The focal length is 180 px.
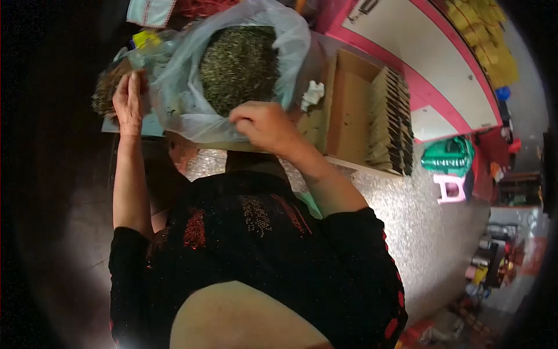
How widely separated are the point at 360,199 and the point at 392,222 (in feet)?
3.75

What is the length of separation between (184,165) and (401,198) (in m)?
1.53

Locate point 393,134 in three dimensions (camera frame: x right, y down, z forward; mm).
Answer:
(284, -100, 392)

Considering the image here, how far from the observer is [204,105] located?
1.097 feet

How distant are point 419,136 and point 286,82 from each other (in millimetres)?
1498

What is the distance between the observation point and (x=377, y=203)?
43.96 inches

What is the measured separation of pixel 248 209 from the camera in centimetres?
20.9

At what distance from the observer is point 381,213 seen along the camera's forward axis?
112.8cm

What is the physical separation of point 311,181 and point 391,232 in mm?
1248

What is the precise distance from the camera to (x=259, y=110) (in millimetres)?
242

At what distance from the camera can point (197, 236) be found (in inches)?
7.23

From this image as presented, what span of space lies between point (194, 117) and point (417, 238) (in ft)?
6.04

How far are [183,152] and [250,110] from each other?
745mm

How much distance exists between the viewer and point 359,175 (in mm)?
1089

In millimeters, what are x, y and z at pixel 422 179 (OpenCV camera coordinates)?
(1268, 60, 1263)

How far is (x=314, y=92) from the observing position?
1.351ft

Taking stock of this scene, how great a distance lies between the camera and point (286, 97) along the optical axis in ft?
1.25

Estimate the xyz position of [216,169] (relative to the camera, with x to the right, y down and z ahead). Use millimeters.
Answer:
(-362, -15, 911)
